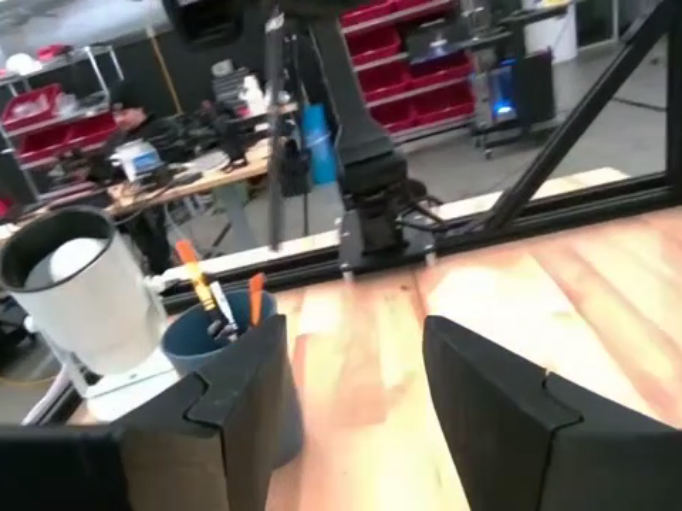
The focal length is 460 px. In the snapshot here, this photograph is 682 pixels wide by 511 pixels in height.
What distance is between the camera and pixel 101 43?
4.16 meters

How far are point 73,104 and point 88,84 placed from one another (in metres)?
0.26

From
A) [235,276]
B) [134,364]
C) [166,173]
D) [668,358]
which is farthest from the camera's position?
[166,173]

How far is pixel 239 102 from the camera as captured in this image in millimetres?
2314

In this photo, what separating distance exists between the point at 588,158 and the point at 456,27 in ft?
5.13

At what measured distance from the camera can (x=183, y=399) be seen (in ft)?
0.21

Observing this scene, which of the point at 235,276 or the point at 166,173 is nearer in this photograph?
the point at 235,276

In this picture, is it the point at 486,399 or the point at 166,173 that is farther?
the point at 166,173

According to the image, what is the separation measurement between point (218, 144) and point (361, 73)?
2.44 meters

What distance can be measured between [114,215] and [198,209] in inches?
59.58

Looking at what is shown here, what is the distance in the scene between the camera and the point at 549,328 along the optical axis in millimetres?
419

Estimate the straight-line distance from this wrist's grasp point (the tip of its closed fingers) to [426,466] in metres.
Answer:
0.25

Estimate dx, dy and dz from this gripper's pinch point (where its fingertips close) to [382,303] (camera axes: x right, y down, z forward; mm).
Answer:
(43, 34, 419)

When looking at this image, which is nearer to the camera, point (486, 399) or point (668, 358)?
point (486, 399)

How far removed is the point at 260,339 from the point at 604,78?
55.9 centimetres

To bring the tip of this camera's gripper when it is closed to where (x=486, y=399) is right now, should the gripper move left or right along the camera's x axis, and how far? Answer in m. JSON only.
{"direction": "right", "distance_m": 0.020}

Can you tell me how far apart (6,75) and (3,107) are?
311 mm

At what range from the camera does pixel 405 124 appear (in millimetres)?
4287

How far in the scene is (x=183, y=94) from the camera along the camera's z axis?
14.171 feet

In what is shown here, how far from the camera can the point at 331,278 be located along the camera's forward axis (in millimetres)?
614

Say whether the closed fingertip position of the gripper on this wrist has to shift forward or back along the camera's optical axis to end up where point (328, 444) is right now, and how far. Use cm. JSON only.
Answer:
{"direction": "forward", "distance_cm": 24.8}

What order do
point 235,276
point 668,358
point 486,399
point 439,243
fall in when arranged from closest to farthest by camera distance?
point 486,399 → point 668,358 → point 439,243 → point 235,276

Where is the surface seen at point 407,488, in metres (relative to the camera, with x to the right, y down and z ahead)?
(0.044, 0.155, 0.305)

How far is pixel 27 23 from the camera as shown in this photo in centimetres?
414.3

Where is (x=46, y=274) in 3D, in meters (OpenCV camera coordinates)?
(-0.274, 0.018, 0.410)

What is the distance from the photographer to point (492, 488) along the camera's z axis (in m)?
0.08

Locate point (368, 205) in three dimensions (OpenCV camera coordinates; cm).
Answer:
(3.4, -6.4, 58.9)
